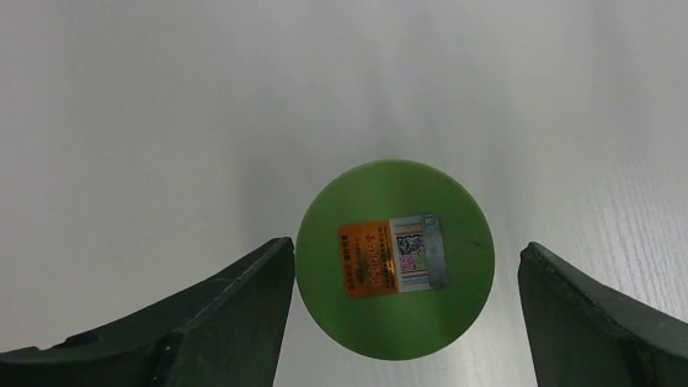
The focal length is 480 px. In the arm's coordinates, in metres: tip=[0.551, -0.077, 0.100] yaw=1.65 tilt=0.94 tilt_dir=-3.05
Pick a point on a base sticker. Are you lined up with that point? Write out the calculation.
Base sticker: at (392, 256)
Going straight down, the gripper lands at: (403, 254)
Offset right in the picture ≈ -0.002 m
Offset up in the picture ≈ 0.001 m
Picture right, in the arm's axes = (cos(yaw), sin(yaw)) = (cos(1.65), sin(1.65)) = (-0.079, 0.997)
Picture up, in the arm's axes = (-sin(yaw), cos(yaw)) = (-0.997, -0.079)
Move = offset right * picture right + offset up * picture up = -0.002 * (-0.079, 0.997) + 0.001 * (-0.997, -0.079) = (-0.001, -0.002) m
Target = tip + move = (0.551, -0.077) + (-0.001, -0.002) = (0.550, -0.079) m
Length of the move = sqrt((-0.001)^2 + (-0.002)^2) = 0.002 m
Lined up (within 0.02 m)? 0.002 < 0.02, so yes
